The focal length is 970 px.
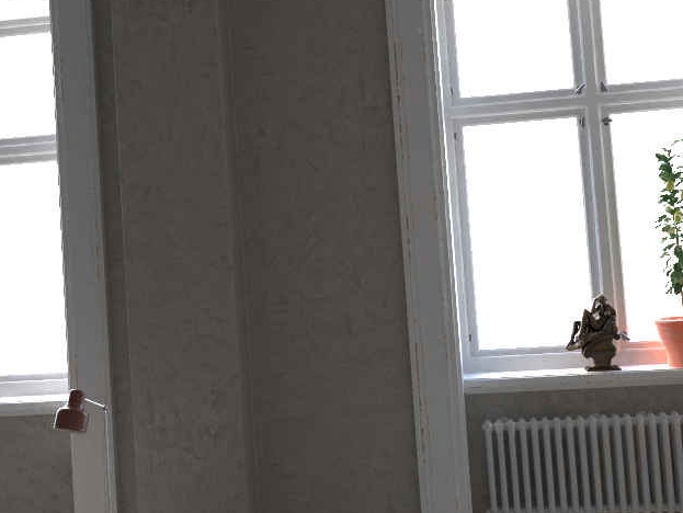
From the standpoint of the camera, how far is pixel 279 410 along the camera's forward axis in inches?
167

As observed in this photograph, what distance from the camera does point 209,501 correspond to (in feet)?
13.4

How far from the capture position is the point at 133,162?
411cm

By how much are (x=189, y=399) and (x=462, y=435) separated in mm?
1149

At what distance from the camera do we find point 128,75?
4.11 metres

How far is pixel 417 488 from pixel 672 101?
2069mm

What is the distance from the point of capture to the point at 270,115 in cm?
423

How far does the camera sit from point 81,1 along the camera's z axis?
432 centimetres

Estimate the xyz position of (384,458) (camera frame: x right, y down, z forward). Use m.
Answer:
(0.18, 0.86, 4.17)

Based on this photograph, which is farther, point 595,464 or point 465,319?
point 465,319

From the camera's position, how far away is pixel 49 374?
4.79m

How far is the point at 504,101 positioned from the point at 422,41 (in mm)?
591

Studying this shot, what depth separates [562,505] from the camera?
418cm

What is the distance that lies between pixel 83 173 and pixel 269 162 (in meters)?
0.84

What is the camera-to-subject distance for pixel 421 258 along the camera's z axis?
4.12 m

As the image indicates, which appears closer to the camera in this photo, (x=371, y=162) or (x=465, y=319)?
(x=371, y=162)

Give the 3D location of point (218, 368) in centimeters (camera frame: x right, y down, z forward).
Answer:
(-51, 47, 406)

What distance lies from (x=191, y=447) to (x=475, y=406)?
125 cm

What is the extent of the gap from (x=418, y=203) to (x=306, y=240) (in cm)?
51

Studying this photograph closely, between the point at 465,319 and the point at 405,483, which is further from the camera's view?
the point at 465,319

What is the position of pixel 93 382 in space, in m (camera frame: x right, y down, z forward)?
(-1.09, 0.55, 4.32)
